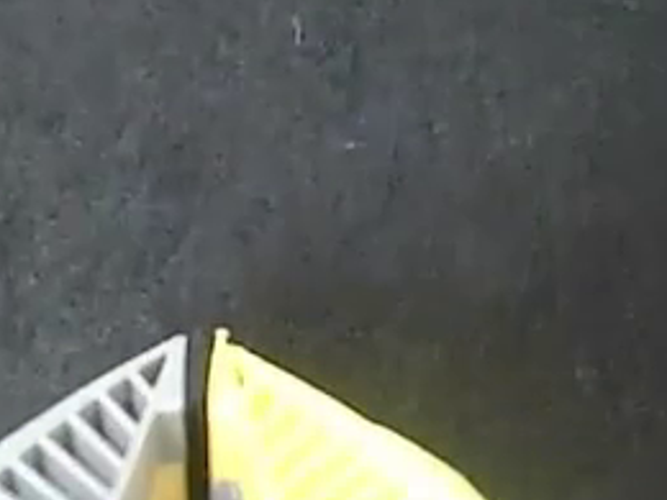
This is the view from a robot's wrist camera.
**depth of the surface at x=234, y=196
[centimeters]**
Around 14.0 cm.

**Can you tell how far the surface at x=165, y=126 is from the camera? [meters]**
I'd say 0.140 m.

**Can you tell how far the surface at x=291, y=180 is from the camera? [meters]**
About 0.140 m.

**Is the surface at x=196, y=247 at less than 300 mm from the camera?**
yes

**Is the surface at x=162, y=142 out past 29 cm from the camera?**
no

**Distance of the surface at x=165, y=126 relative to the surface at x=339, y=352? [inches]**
I'd say 1.3 in.

